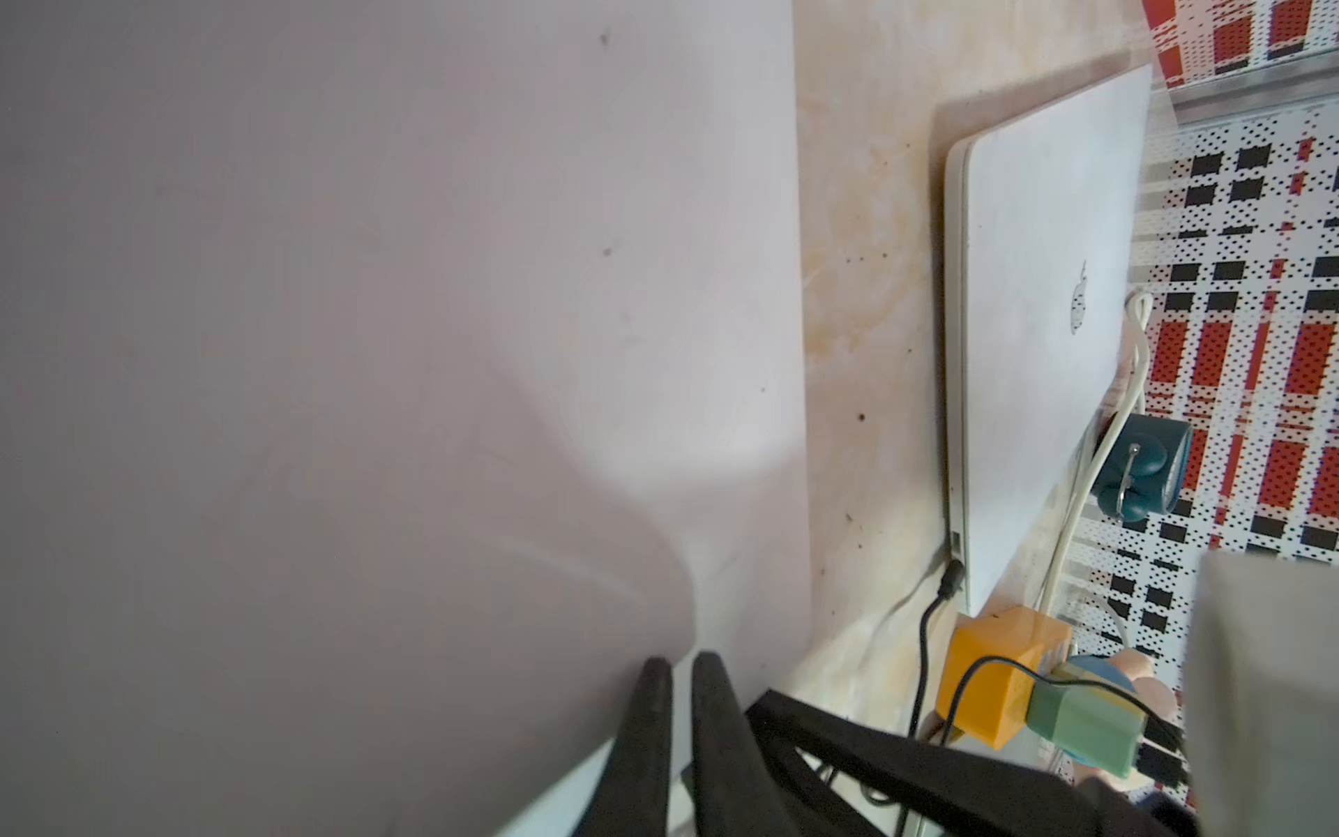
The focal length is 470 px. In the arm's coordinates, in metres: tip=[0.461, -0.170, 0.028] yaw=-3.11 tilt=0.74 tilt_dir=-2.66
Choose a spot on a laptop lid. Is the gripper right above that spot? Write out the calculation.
Laptop lid: at (1033, 307)
Spot straight below the gripper: (672, 678)
Error right in the image ≈ 0.215 m
Error up in the image ≈ 0.073 m
Image right, in the arm's axes = (cos(yaw), sin(yaw)) = (cos(-3.11), sin(-3.11)) = (-1.000, -0.032)
Image up, in the arm's axes = (-sin(yaw), cos(yaw)) = (0.032, -1.000)
Move = error right × image right + error up × image up = 0.215 × (-1.000, -0.032) + 0.073 × (0.032, -1.000) = (-0.213, -0.080) m
New position = tip + move = (0.461, -0.170) + (-0.213, -0.080) = (0.248, -0.250) m
Distance to move = √((-0.213)² + (-0.080)²) = 0.228 m
Lined up (within 0.02 m)? 0.228 ≥ 0.02, so no
